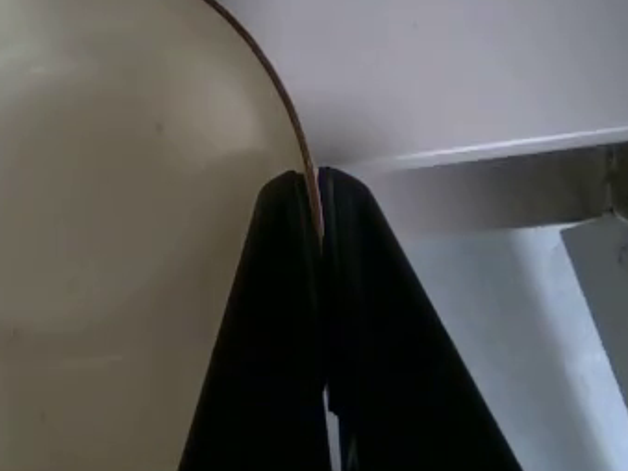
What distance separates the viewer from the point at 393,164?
0.197m

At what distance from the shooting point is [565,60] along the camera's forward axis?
192 millimetres

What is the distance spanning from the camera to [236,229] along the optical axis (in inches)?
6.34

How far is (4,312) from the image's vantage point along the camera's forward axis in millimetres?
172

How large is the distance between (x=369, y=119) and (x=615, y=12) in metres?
0.082

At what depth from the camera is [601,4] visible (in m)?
0.192

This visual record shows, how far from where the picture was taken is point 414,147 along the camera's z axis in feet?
0.640

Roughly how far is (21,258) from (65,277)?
0.049 feet

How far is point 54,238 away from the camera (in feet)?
0.565

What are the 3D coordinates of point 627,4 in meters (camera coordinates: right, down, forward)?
(0.096, -0.071, 0.191)

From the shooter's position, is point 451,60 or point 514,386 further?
point 514,386

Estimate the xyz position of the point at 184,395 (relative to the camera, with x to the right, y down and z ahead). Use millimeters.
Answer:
(-35, 43, 164)

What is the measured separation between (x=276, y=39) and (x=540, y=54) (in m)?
0.085

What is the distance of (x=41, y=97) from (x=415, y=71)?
11.6 centimetres

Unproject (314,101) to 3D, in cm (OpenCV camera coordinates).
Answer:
(0.0, -4.5, 20.1)

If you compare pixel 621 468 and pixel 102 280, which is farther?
pixel 621 468

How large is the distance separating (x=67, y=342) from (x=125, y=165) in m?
0.053

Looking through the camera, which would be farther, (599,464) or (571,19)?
(599,464)

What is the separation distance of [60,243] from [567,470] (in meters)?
0.507

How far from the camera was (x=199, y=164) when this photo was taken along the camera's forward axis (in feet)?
0.537

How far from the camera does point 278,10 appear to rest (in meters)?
0.206
